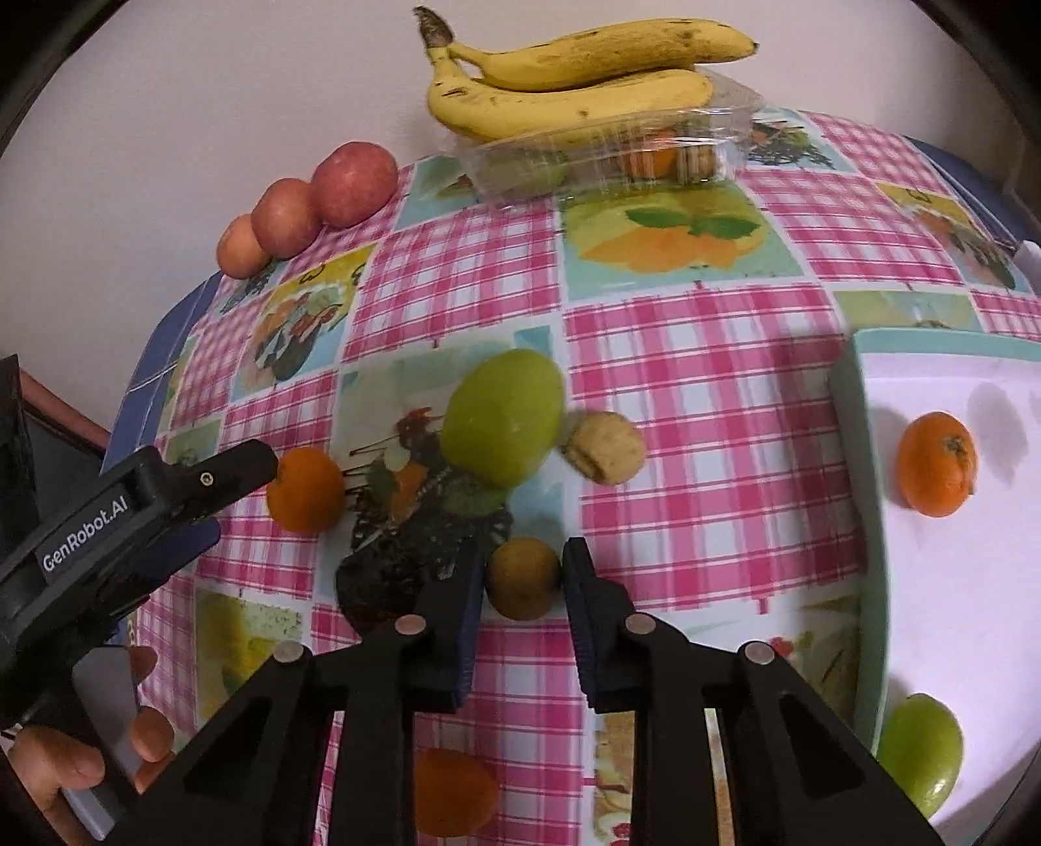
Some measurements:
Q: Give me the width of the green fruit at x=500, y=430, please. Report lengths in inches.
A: approx. 1.4 inches
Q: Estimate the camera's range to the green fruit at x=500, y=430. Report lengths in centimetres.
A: approx. 12.0 centimetres
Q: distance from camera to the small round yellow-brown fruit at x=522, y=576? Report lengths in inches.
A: approx. 4.4 inches
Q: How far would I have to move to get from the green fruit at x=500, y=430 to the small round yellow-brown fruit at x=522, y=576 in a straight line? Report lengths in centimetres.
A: approx. 4.4 centimetres
